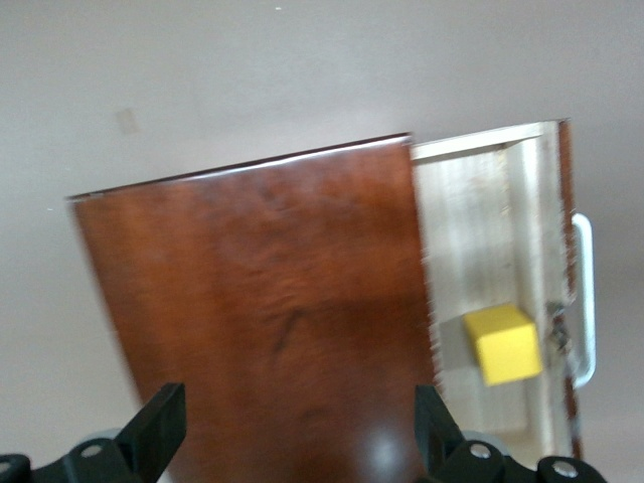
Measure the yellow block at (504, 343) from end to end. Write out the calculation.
True size ≈ 6.7 cm
Edges: (495, 307), (514, 379)
Size in the image = sqrt((514 - 495)^2 + (379 - 307)^2) = 74 px
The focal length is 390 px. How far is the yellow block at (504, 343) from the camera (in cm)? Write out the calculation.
Distance from the camera = focal length * true size / size in the image = 390 * 6.7 / 74 = 35.3 cm
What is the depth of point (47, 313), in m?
0.563
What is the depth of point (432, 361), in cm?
30.0
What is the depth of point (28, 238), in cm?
53.4
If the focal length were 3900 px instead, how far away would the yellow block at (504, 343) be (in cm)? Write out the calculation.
Distance from the camera = focal length * true size / size in the image = 3900 * 6.7 / 74 = 353.1 cm
